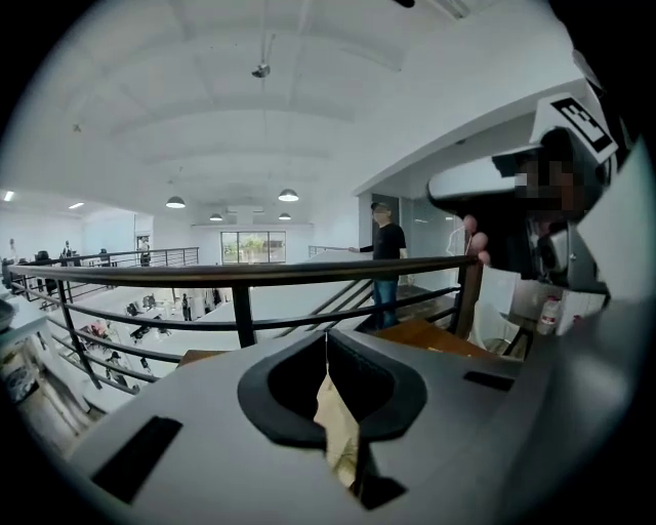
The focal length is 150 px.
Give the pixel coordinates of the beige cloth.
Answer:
[337, 426]

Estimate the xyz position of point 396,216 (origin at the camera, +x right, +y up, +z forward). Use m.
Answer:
(1.755, 1.036, 3.635)

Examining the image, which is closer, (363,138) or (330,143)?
(363,138)

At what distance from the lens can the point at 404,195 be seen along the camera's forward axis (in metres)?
3.593

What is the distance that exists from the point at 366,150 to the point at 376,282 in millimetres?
2167

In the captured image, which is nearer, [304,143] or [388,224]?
[388,224]

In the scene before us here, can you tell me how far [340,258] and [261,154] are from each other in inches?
143.08

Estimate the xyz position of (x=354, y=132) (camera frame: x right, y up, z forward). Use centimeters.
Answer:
(55.1, 249.4, 256.1)

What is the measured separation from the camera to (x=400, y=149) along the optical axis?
1552mm

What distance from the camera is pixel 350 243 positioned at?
3.727 metres

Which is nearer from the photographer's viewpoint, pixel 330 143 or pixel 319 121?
pixel 319 121

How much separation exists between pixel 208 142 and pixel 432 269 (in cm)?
467.9

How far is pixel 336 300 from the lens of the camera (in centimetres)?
217.5

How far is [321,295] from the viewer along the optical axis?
6.954 feet

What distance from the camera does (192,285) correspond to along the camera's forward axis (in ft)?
1.445

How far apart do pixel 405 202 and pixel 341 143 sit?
220.9 centimetres

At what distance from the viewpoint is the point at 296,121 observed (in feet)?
8.156

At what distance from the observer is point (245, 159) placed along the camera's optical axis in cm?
359.3
